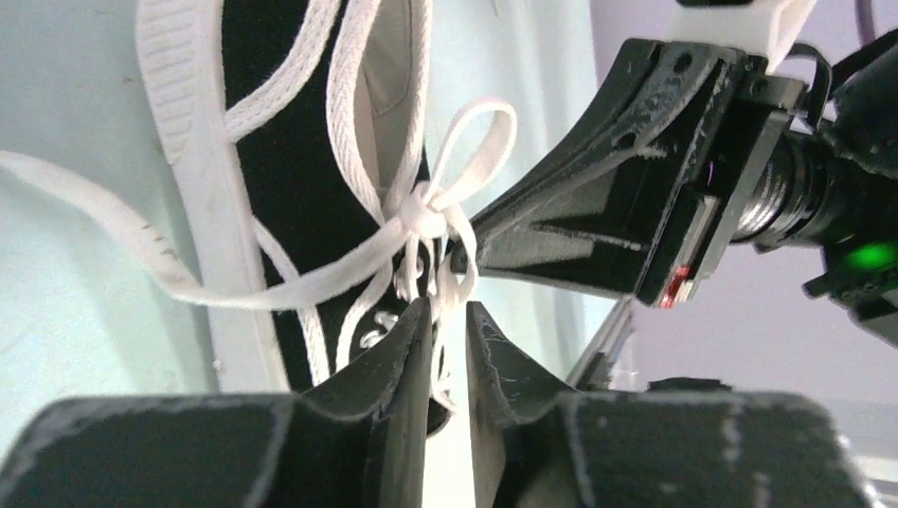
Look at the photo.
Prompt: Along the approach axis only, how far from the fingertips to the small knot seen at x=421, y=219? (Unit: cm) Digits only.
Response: 1.9

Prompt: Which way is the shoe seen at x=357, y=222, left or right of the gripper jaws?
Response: left

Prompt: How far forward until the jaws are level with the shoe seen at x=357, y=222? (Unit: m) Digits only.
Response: 0.014

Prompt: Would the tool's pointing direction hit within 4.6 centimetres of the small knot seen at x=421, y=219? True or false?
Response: true

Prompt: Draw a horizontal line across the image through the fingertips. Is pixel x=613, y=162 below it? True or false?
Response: false

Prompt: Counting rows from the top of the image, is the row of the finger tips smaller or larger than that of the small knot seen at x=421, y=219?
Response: larger

